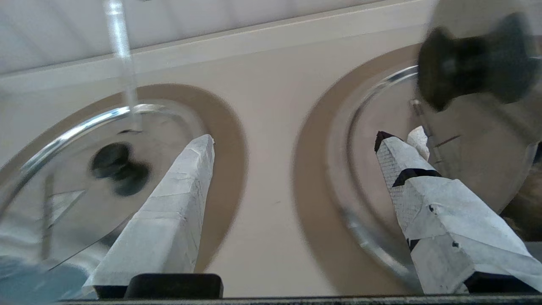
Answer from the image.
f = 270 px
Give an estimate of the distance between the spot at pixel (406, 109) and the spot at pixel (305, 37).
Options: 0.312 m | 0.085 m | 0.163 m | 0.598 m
0.163 m

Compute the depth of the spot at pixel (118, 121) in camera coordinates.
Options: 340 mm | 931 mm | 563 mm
340 mm

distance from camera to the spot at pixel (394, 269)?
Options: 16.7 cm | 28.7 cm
16.7 cm

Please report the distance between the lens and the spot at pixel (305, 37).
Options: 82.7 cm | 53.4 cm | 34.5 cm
34.5 cm

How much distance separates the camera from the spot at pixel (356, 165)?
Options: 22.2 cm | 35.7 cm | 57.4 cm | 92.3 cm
22.2 cm

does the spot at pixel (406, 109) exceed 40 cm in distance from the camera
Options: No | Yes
No

